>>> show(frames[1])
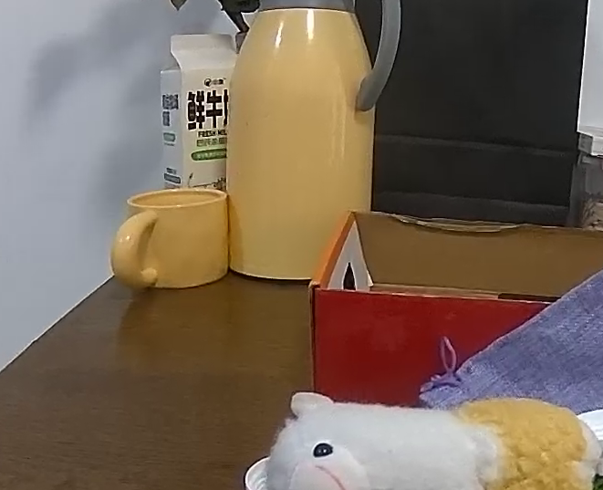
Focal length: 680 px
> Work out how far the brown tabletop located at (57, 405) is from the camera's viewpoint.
Looks like 395 millimetres.
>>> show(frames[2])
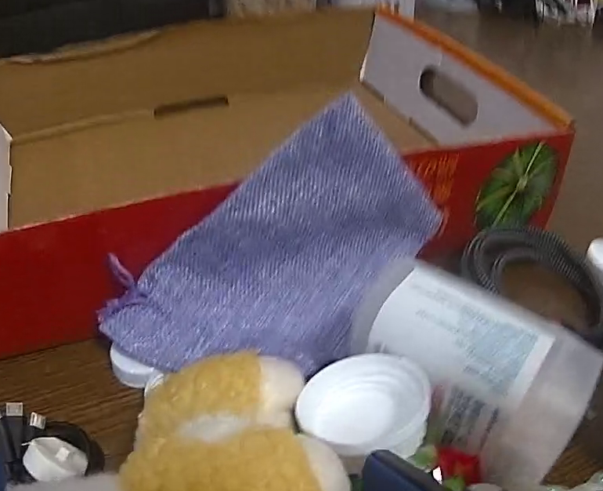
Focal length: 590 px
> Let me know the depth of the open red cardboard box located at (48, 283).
Close to 221 millimetres.
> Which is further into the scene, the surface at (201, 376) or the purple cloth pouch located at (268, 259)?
That would be the purple cloth pouch located at (268, 259).
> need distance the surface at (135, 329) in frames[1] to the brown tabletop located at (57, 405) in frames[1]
My estimate is 131 millimetres.
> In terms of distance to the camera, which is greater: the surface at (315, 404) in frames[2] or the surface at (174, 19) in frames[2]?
My answer is the surface at (174, 19) in frames[2].
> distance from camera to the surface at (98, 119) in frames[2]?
It's roughly 418 millimetres from the lens.
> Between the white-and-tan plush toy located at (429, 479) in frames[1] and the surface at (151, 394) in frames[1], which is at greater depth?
The surface at (151, 394) in frames[1] is farther.
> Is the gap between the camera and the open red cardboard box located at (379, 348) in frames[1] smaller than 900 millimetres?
yes
